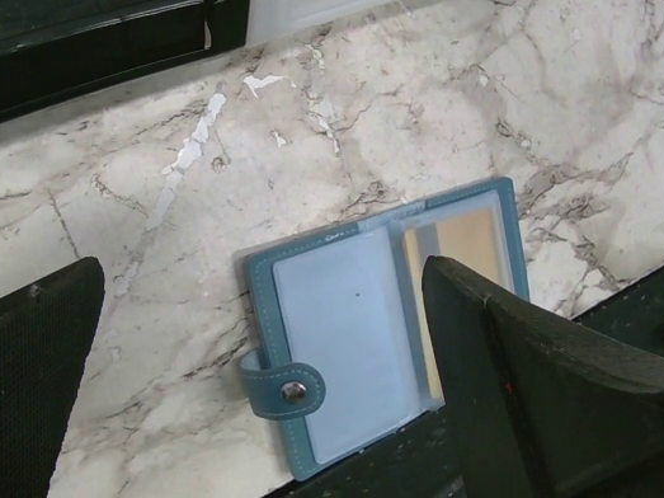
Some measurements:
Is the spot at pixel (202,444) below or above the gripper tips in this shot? Below.
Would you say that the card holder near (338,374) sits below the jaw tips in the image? Yes.
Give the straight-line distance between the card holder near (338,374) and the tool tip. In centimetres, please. Roughly 11.8 centimetres.
